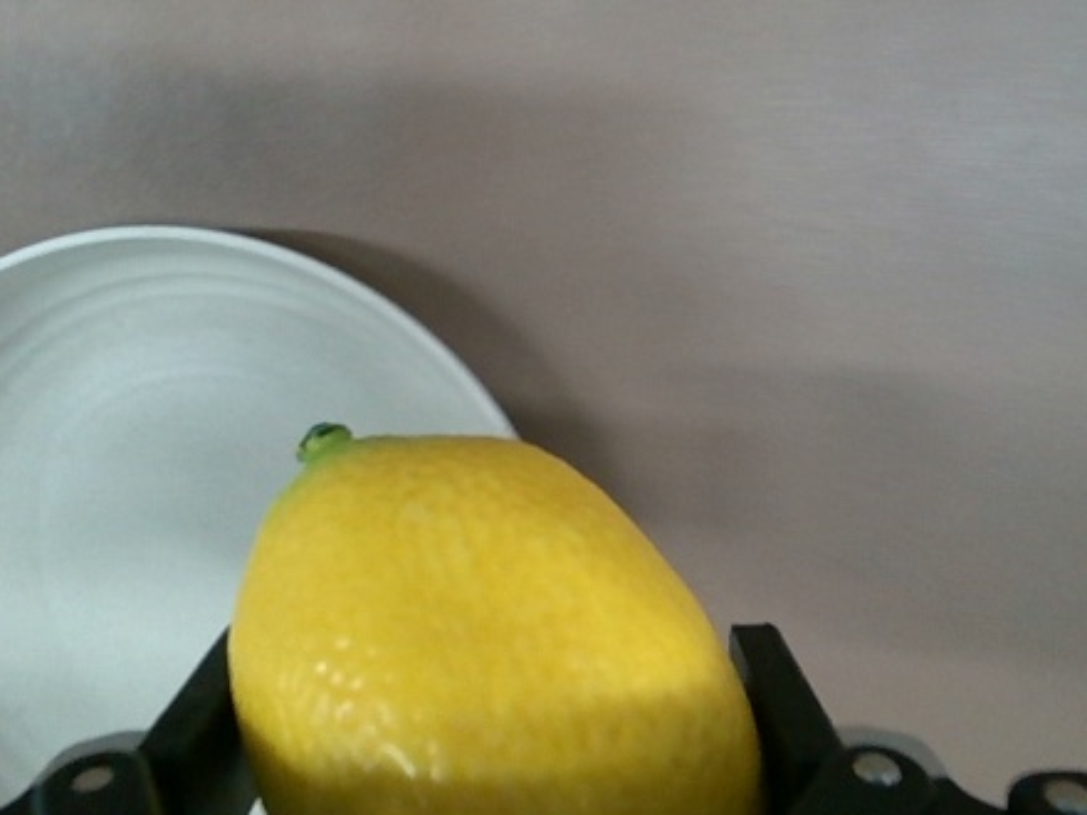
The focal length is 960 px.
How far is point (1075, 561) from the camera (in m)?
0.236
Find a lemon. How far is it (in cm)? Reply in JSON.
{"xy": [490, 668], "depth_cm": 11.4}
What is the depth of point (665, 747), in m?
0.113
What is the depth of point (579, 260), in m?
0.233
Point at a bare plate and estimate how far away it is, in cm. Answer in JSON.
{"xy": [23, 495], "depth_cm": 23.7}
